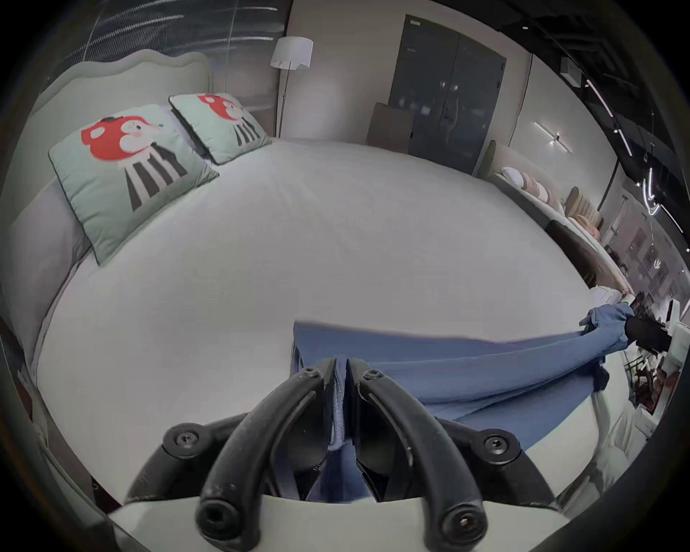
Prompt: How far away from the viewer does point <431, 196> sit?
Response: 56.9 centimeters

Prompt: Hey, which is nearer the camera, point <276, 310> or point <493, 123>?
Response: point <276, 310>

Prompt: Farther one, point <275, 245> or point <254, 363>?
Response: point <275, 245>

Prompt: Which is at less depth: point <381, 277> or point <354, 114>?
Response: point <381, 277>

Prompt: Length of the straight line joining point <431, 196> and point <254, 363>?
Response: 62.7 centimeters

